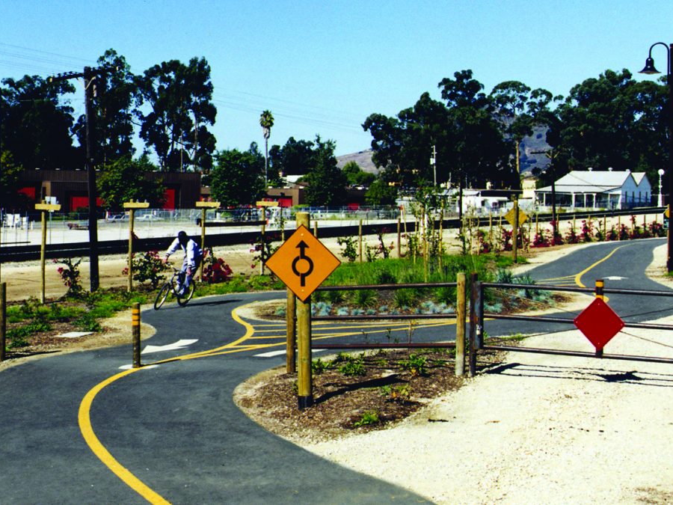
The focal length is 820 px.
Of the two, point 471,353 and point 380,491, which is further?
point 471,353

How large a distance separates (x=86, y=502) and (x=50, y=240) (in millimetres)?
47400

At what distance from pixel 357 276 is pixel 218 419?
14275 millimetres

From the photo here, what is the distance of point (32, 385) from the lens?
12307 millimetres

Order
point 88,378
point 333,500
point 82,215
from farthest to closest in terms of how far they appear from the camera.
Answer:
point 82,215 → point 88,378 → point 333,500

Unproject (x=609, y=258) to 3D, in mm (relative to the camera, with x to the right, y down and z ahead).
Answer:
(12846, 283, 38521)

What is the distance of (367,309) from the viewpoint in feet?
68.4

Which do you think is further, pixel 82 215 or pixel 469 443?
pixel 82 215

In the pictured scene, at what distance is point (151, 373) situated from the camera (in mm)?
13184

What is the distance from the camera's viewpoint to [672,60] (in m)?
29.5

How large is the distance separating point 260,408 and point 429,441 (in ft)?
8.49

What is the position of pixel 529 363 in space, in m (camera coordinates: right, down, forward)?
(3.00, 1.74, 12.74)

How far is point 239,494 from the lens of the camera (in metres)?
7.63

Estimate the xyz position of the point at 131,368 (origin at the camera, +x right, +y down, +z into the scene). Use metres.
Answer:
(-3.44, 1.95, 13.70)

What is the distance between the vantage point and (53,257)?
40753 mm

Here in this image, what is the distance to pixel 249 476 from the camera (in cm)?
812

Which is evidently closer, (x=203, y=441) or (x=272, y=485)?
(x=272, y=485)

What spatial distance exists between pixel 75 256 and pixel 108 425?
33387 millimetres

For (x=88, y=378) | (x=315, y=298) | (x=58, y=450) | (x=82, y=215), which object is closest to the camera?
(x=58, y=450)

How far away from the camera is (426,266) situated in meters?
22.8

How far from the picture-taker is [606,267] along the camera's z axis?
3464cm

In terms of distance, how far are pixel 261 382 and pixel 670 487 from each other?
6278 mm

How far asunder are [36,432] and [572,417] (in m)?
6.39
